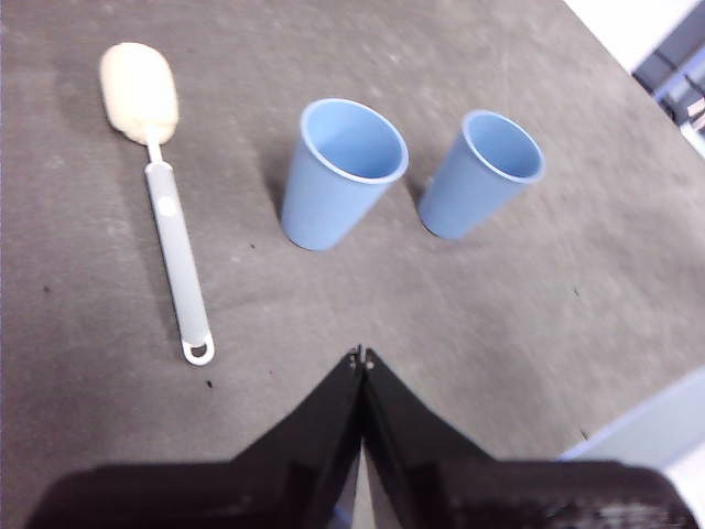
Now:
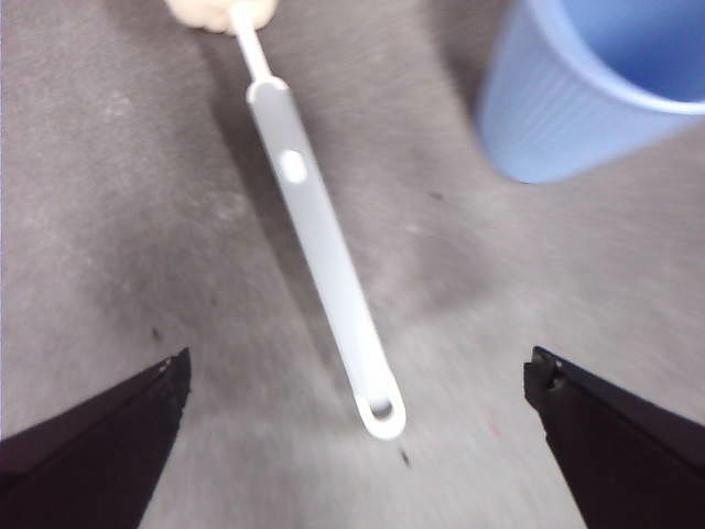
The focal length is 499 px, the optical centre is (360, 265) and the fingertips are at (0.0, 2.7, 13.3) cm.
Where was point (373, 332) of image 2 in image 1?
[202, 304]
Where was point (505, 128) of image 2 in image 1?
[292, 206]
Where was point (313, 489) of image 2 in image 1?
[141, 394]
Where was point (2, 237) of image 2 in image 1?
out of view
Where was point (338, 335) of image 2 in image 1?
[177, 302]
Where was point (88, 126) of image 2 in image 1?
[32, 169]
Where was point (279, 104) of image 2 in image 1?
[165, 174]
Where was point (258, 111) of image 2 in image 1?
[150, 176]
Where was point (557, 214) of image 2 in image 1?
[321, 266]
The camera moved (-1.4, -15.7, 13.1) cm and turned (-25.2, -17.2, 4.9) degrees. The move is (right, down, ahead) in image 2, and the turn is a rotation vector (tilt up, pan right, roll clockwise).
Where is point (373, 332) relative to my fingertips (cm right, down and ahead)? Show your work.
Match in image 1: (202, 304)
Lens distortion: small
With the camera's turn undone = (202, 304) rotated by (25.2, 17.2, -4.9) degrees = (349, 86)
Parallax in y = 86 - 332 = -246 px
Pixels from centre = 86 - 265 = -179 px
Depth = (focal length * move down - pixels from centre * move ahead) / parallax = (499 * (-15.7) - (-179) * 13.1) / (-246) = (-7834.3 - (-2344.9)) / (-246) = -5489.4 / (-246) = 22.3 cm
Right of the camera = (x - centre x) * depth / focal length = (373 - 360) * 22.3 / 499 = 0.6 cm
Down from the camera = (y - centre y) * depth / focal length = (332 - 265) * 22.3 / 499 = 3.0 cm
From the fingertips = (right, down, depth) - fingertips = (0.6, 3.0, 22.3) - (0.0, 2.7, 13.3) = (0.6, 0.3, 9.0) cm
Is that point where the fingertips would close? no
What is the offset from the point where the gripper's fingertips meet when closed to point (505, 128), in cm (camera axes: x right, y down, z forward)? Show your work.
Match in image 1: (292, 206)
Lens distortion: small
With the camera's turn undone = (292, 206) rotated by (25.2, 17.2, -4.9) degrees = (430, -48)
Parallax in y = -48 - 128 = -176 px
Pixels from centre = -48 - 265 = -313 px
Depth = (focal length * move down - pixels from centre * move ahead) / parallax = (499 * (-15.7) - (-313) * 13.1) / (-176) = (-7834.3 - (-4100.3)) / (-176) = -3734 / (-176) = 21.2 cm
Right of the camera = (x - centre x) * depth / focal length = (505 - 360) * 21.2 / 499 = 6.2 cm
Down from the camera = (y - centre y) * depth / focal length = (128 - 265) * 21.2 / 499 = -5.8 cm
From the fingertips = (right, down, depth) - fingertips = (6.2, -5.8, 21.2) - (0.0, 2.7, 13.3) = (6.2, -8.5, 7.9) cm
Is that point where the fingertips would close? no
